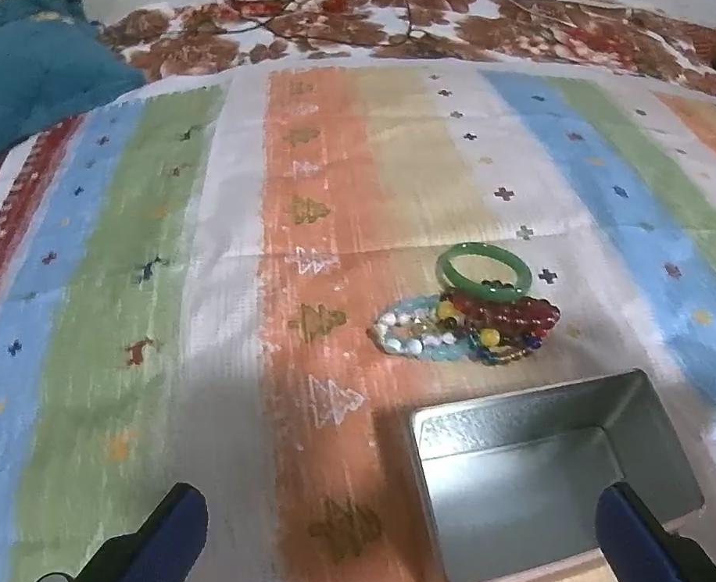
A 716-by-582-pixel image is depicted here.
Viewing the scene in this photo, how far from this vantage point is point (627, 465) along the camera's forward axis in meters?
0.24

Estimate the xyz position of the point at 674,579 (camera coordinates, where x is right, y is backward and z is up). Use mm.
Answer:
(56, -60, -50)

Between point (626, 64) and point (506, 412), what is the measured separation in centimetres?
86.3

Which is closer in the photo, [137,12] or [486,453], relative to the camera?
[486,453]

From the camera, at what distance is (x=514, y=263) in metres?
0.38

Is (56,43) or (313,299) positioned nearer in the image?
(313,299)

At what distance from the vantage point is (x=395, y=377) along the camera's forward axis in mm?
309

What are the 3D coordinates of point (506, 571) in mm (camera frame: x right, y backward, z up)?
(79, -218, -150)

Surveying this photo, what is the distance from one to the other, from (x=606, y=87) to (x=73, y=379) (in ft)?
2.75

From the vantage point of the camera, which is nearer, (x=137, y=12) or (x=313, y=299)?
(x=313, y=299)

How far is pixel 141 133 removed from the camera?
0.56 meters

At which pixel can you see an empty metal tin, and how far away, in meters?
[549,474], 0.250 meters

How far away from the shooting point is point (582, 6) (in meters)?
0.85

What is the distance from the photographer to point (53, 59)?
22.78 inches

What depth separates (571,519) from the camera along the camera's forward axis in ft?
0.77

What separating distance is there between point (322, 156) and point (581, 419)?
1.195ft

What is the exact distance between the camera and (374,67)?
0.67 m

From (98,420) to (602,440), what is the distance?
0.33 meters
